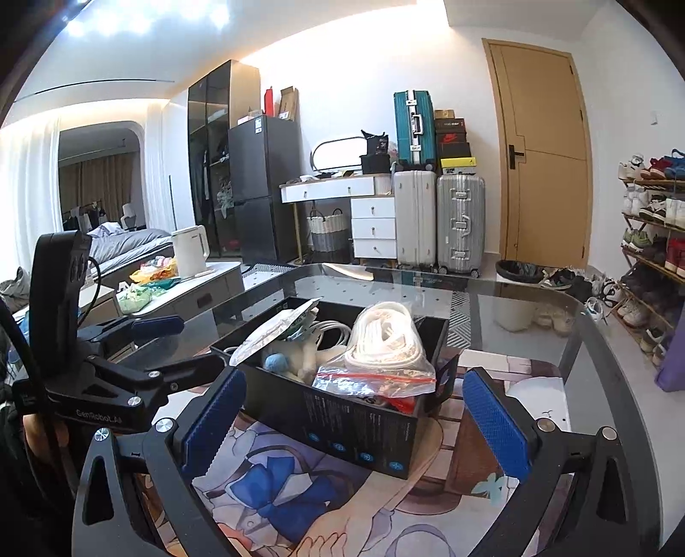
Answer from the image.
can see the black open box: YES.
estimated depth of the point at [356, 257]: 212.4 cm.
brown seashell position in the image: Can't see any brown seashell.
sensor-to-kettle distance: 99.9 cm.
